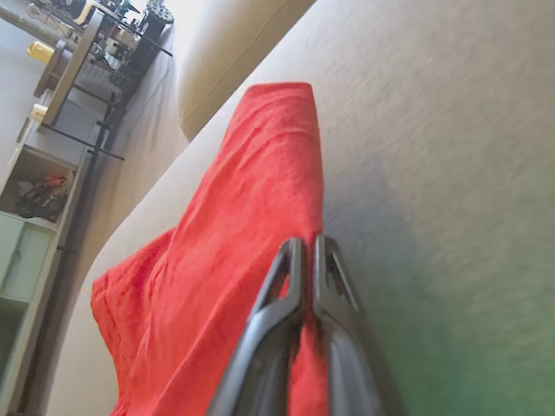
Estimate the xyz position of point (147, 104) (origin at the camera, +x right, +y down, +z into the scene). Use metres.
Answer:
(-0.800, -0.639, 2.438)

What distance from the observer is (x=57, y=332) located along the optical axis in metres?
2.071

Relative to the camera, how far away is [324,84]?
233 millimetres

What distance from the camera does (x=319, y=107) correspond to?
22.7 centimetres

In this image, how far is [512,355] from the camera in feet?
0.354

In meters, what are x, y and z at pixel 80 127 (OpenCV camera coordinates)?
(-1.354, -0.552, 2.737)

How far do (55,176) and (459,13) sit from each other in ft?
9.362

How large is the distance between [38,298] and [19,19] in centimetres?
225.4

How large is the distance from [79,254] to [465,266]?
100.40 inches

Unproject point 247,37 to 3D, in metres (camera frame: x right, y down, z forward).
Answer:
(-0.040, -0.225, 0.517)

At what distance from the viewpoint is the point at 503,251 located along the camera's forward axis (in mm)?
118

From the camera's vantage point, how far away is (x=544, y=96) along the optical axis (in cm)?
12.4

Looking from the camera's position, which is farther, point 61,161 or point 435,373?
point 61,161

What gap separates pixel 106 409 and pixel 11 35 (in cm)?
371.8

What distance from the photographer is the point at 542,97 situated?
0.408 ft

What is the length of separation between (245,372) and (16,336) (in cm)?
237.0

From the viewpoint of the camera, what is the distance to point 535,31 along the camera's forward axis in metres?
0.135

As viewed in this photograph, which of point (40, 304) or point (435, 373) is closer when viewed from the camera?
point (435, 373)

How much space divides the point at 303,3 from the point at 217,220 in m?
0.404

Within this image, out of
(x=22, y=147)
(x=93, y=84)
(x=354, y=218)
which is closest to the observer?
(x=354, y=218)

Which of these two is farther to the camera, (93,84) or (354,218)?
(93,84)

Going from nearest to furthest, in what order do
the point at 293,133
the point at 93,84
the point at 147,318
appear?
1. the point at 293,133
2. the point at 147,318
3. the point at 93,84

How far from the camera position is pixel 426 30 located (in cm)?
18.0
